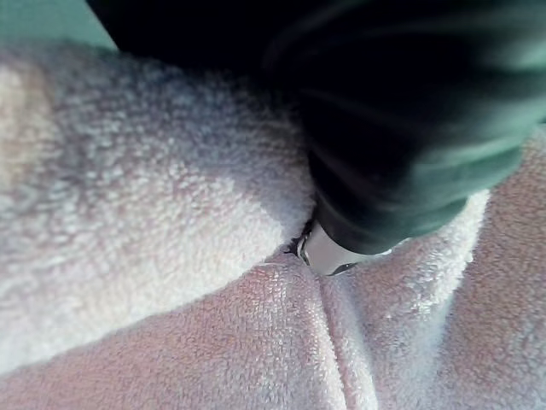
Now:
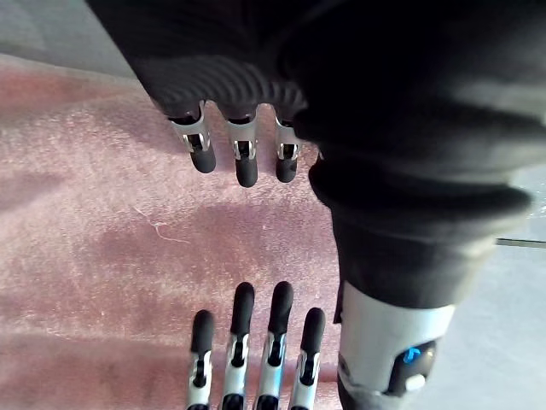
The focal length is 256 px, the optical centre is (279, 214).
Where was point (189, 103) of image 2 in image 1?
on the gripper
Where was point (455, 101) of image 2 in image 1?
on the gripper
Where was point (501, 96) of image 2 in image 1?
moved
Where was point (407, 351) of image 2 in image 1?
moved
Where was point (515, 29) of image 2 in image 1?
on the gripper
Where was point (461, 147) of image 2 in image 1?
moved
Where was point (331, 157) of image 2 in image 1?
on the gripper
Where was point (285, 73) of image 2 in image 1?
on the gripper
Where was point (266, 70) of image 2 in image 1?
on the gripper
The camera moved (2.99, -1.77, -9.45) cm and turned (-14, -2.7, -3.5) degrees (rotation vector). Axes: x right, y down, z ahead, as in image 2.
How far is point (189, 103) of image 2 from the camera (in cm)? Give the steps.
In image 1: it moves with the camera, so can't triangulate
Estimated depth ≈ 9.8 cm
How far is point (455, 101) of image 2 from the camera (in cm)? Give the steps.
In image 1: it moves with the camera, so can't triangulate
Estimated depth ≈ 4.8 cm
